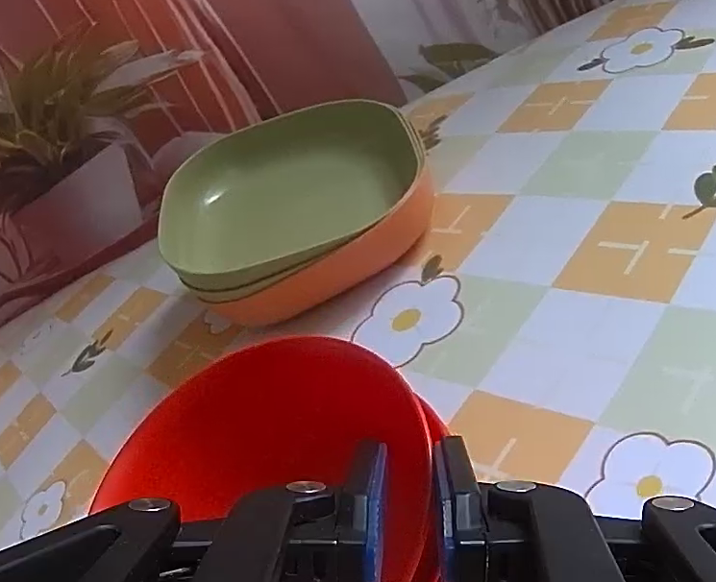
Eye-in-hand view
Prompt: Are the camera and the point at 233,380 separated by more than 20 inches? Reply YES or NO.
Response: NO

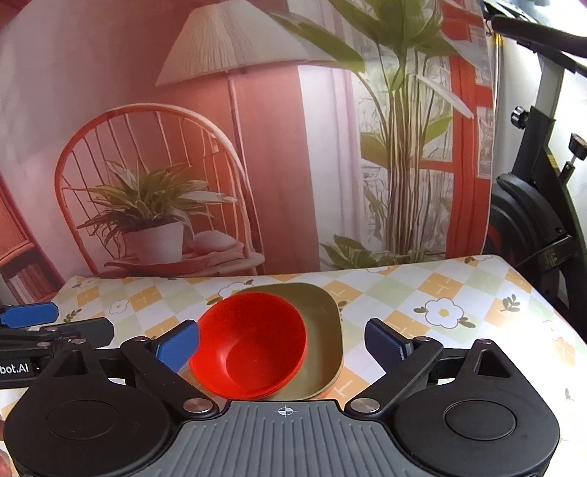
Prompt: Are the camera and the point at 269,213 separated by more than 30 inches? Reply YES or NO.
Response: NO

